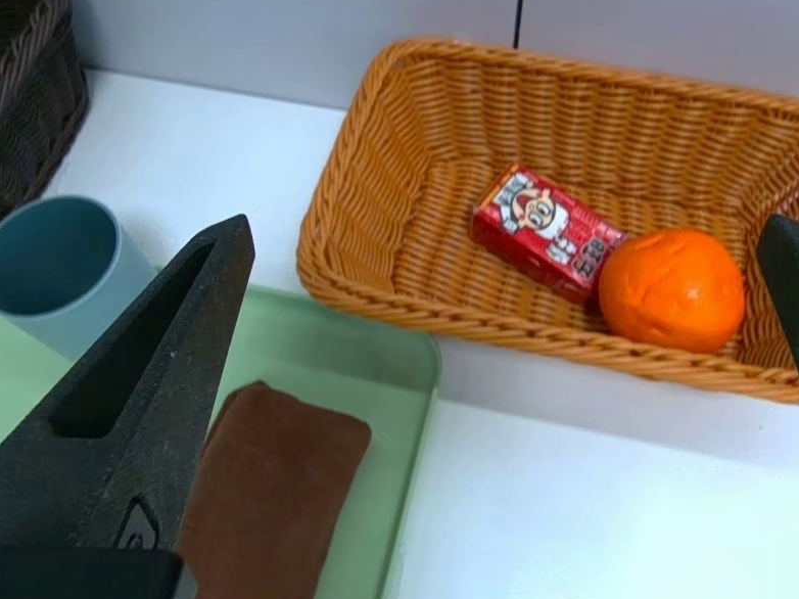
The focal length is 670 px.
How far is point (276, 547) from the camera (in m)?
0.314
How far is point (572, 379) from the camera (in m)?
0.410
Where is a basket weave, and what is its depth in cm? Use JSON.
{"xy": [678, 151], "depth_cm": 43.4}
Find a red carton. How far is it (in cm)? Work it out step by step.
Position in the image: (537, 228)
Edge pixels: (522, 271), (570, 196)
Size in pixels = √((570 - 522)² + (271 - 196)²) = 89 px
Real size ≈ 5.7 cm
Depth = focal length × real size / size in pixels = 670 × 5.7 / 89 = 42.9 cm
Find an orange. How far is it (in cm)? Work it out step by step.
Position in the image: (669, 277)
Edge pixels: (599, 290), (743, 290)
Size in pixels = 743 - 599 = 144 px
Real size ≈ 7.5 cm
Depth = focal length × real size / size in pixels = 670 × 7.5 / 144 = 34.9 cm
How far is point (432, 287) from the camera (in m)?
0.425
